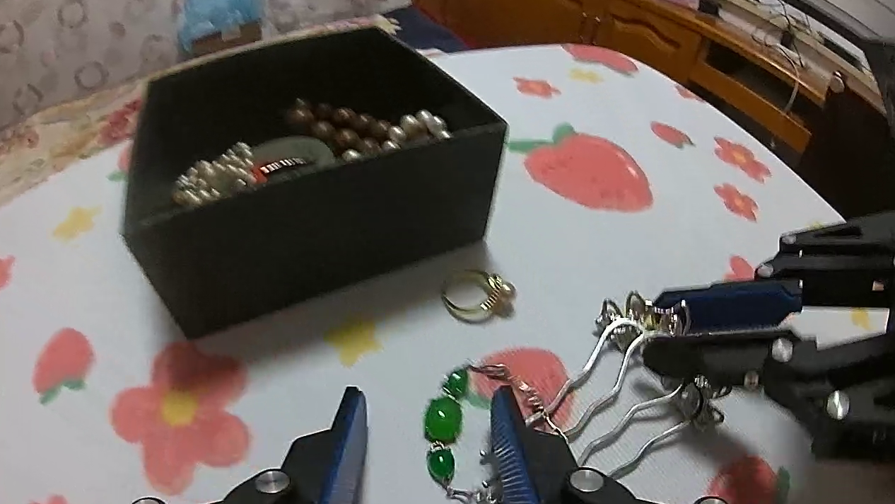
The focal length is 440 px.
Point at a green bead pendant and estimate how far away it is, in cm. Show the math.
Location: (444, 410)
Endpoints: (443, 396), (443, 443)
Size in pixels = 443 − 396 = 47 px
True size ≈ 1.5 cm
Depth = focal length × true size / size in pixels = 440 × 1.5 / 47 = 14.0 cm
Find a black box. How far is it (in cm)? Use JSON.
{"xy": [295, 238], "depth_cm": 13.3}
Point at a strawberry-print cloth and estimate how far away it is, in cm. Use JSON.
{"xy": [145, 410], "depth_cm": 12.4}
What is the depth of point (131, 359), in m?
0.136
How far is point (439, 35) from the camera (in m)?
1.112
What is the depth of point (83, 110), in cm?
84.7
